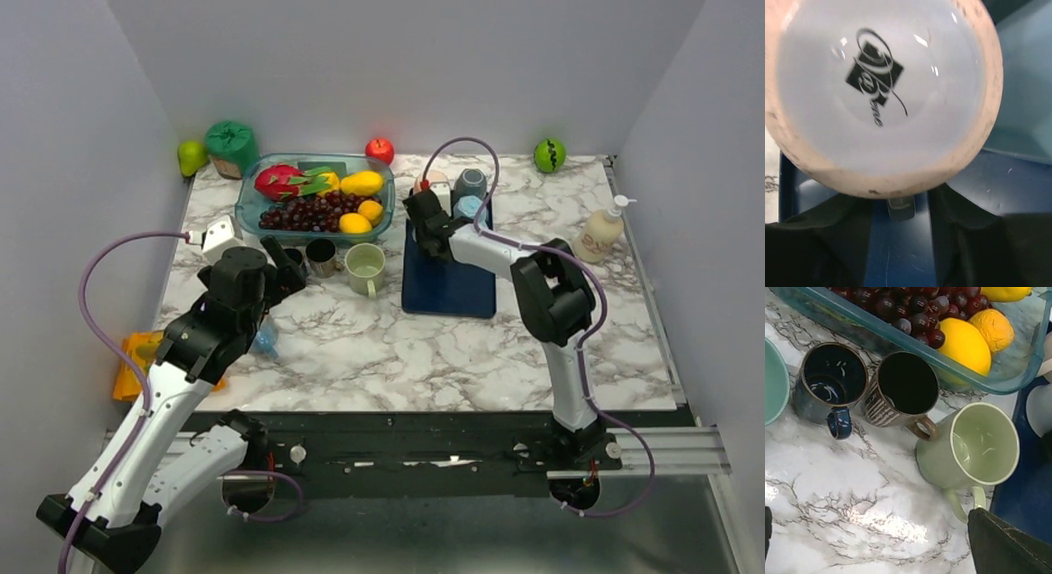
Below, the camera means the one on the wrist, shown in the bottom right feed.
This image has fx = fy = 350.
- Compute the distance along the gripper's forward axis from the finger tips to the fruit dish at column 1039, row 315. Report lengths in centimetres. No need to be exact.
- Approximately 36 cm.
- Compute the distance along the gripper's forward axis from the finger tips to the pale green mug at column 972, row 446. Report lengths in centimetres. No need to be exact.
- Approximately 23 cm.
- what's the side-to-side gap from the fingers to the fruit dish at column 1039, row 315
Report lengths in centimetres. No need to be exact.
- 21 cm to the right, roughly.
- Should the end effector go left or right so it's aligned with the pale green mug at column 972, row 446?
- It's right for the pale green mug at column 972, row 446.
